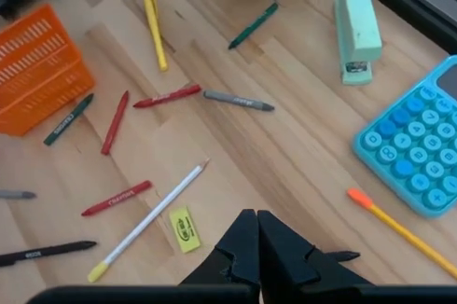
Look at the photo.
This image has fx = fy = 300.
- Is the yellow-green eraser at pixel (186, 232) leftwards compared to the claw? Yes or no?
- yes
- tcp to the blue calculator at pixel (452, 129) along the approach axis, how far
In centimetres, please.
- About 19.6 centimetres, forward only.
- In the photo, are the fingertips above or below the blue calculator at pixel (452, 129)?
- The fingertips appear below the blue calculator at pixel (452, 129) in the photo.
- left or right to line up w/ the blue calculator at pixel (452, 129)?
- Easy: right.
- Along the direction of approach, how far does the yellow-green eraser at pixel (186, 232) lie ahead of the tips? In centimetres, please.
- I'd say 18.4 centimetres.
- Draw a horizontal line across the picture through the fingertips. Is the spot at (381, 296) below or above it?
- The spot at (381, 296) appears below the fingertips in the picture.
